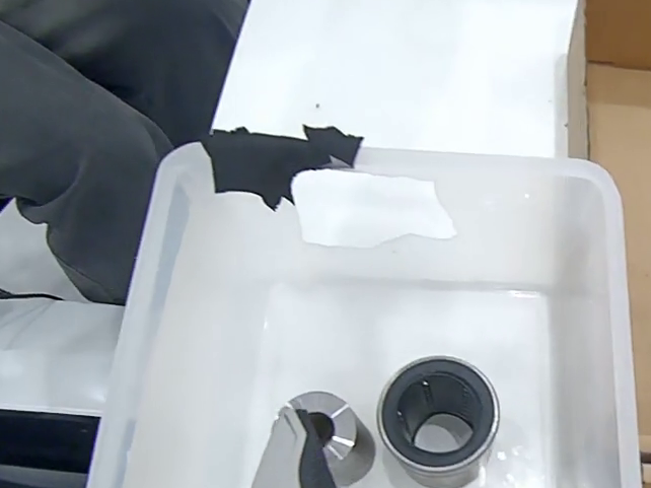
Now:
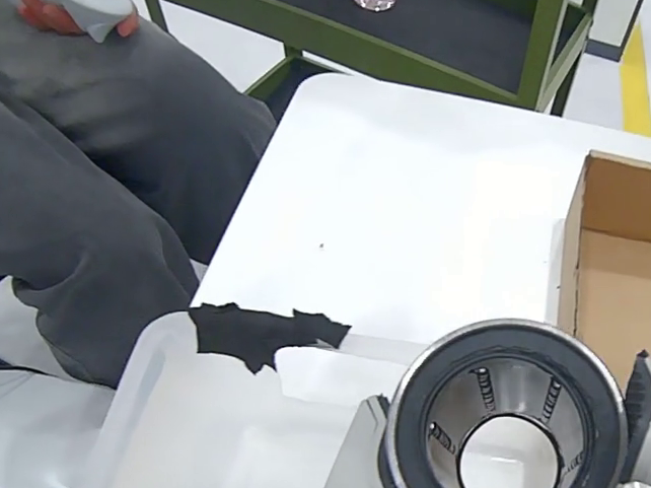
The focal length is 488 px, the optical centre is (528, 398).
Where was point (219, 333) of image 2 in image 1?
[234, 163]
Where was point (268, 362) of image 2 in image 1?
[285, 194]
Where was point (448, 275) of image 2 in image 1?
[451, 123]
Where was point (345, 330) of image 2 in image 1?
[357, 143]
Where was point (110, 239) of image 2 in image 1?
[103, 144]
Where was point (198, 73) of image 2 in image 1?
out of view
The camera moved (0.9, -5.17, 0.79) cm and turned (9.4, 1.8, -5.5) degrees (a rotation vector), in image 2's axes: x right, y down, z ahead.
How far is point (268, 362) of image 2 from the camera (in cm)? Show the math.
Match in image 1: (285, 194)
Lens distortion: small
Without the rotation = (285, 194) rotated by (-9.4, -1.8, 5.5) degrees = (296, 259)
Disparity in y = 259 − 362 = -103 px
Pixels from centre = 259 − 398 = -139 px
Depth = (focal length × move down − pixels from centre × move ahead) / disparity = (488 × (-5.17) − (-139) × 0.79) / (-103) = (-2522.96 − (-109.81)) / (-103) = -2413.15 / (-103) = 23.4 cm
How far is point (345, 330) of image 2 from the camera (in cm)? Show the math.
Match in image 1: (357, 143)
Lens distortion: small
Without the rotation = (357, 143) rotated by (-9.4, -1.8, 5.5) degrees = (372, 221)
Disparity in y = 221 − 330 = -109 px
Pixels from centre = 221 − 398 = -177 px
Depth = (focal length × move down − pixels from centre × move ahead) / disparity = (488 × (-5.17) − (-177) × 0.79) / (-109) = (-2522.96 − (-139.83)) / (-109) = -2383.13 / (-109) = 21.9 cm
